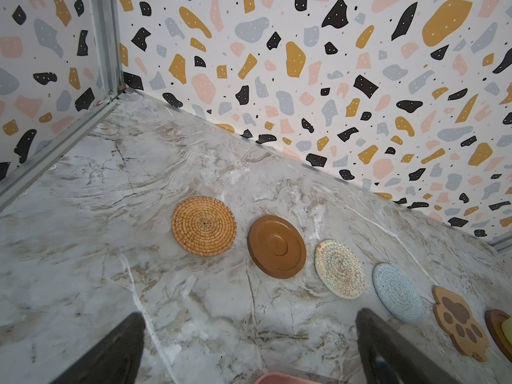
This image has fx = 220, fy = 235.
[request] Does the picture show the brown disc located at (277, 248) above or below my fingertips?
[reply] Above.
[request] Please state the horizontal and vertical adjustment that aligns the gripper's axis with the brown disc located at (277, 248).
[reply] Right by 2.1 inches / down by 5.9 inches.
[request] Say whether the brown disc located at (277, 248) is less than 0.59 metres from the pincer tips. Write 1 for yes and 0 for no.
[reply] 1
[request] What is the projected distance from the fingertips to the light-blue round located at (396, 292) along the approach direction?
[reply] Approx. 9.2 inches.
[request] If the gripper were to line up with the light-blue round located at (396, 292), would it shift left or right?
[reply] Right.
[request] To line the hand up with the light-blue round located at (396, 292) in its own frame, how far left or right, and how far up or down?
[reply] Right by 11.5 inches / down by 9.6 inches.
